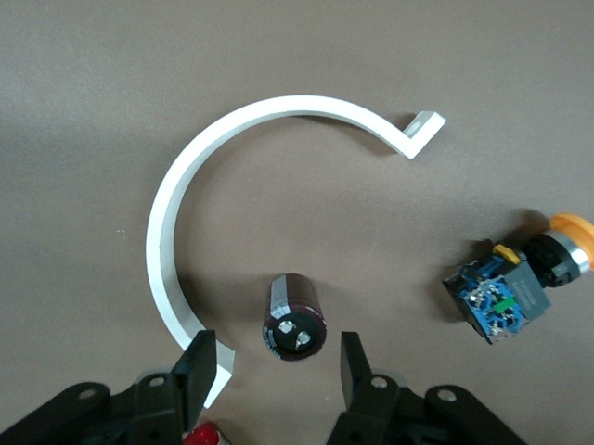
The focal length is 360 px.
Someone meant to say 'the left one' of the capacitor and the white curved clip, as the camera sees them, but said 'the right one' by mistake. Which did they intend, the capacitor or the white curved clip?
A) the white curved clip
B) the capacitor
A

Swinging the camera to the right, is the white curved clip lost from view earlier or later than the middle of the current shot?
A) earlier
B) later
A

